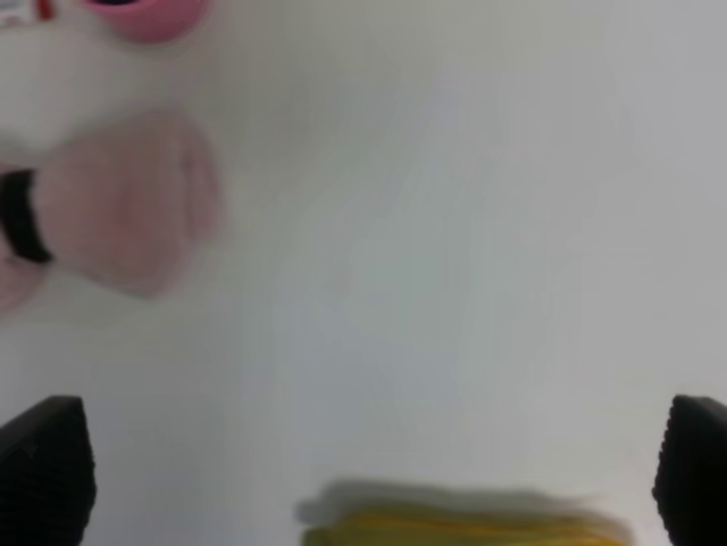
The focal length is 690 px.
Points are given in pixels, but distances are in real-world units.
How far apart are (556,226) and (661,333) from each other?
0.090 metres

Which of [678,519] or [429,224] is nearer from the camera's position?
[678,519]

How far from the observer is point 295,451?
431mm

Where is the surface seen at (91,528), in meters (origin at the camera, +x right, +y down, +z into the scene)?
(-0.170, 0.157, 0.432)

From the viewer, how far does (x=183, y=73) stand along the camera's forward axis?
0.453m

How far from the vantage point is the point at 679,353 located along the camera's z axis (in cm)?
42.3

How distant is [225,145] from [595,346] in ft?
0.869

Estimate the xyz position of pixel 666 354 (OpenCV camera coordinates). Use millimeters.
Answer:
(182, 49, 424)

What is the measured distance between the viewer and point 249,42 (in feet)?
1.485

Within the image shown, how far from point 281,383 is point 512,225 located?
6.94 inches

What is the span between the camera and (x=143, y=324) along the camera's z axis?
441mm

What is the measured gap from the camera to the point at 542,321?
42.9 cm

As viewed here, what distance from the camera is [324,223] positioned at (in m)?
0.442

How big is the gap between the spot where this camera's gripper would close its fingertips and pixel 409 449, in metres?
0.319

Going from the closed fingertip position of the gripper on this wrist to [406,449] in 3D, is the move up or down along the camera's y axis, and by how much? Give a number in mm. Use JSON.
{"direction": "down", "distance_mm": 79}

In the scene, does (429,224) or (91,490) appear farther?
(429,224)

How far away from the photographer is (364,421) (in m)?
0.431

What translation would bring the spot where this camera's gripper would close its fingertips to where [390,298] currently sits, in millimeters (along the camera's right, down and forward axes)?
(13, -14, 316)

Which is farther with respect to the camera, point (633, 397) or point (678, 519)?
point (633, 397)

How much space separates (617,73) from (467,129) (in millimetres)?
99

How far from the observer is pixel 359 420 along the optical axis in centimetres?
43.1

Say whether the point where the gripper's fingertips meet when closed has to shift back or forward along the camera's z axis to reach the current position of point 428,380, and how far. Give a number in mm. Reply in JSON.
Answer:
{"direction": "forward", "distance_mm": 311}

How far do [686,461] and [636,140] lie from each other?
0.358 m

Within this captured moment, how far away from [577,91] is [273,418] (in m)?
0.280

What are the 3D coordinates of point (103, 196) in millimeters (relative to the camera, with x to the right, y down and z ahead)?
(-156, -46, 416)
